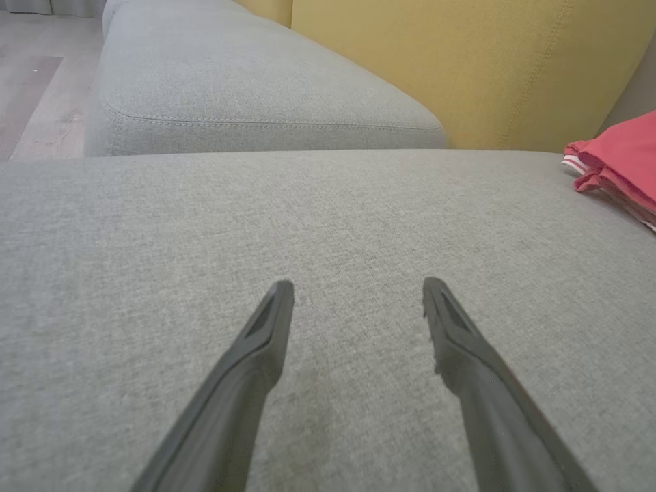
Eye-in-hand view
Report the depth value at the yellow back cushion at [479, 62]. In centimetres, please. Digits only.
58.0
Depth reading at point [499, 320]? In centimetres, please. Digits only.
13.7
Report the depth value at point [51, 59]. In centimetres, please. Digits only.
167.5
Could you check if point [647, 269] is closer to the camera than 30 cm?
Yes.
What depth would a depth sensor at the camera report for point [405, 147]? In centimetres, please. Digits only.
55.3
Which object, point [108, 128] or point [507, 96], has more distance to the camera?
point [507, 96]
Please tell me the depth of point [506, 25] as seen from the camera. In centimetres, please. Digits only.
52.9
